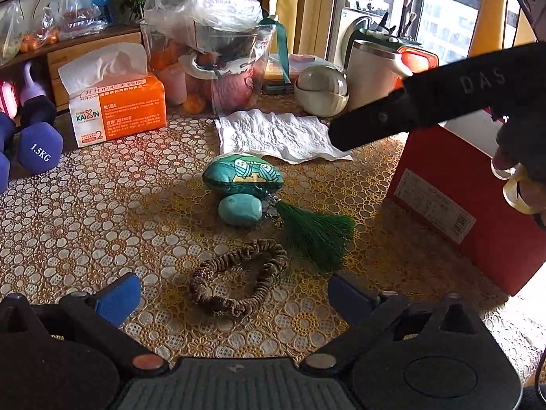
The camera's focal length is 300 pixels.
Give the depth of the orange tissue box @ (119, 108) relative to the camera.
The camera is 13.5 in from the orange tissue box @ (119, 108).
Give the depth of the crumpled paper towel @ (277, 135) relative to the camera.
The camera is 15.4 in from the crumpled paper towel @ (277, 135).
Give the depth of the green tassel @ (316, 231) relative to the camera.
The camera is 9.4 in from the green tassel @ (316, 231).
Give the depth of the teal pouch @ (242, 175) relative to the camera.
The camera is 10.2 in from the teal pouch @ (242, 175).
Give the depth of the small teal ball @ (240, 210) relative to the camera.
The camera is 9.9 in from the small teal ball @ (240, 210).
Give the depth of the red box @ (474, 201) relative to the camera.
The camera is 8.6 in from the red box @ (474, 201).
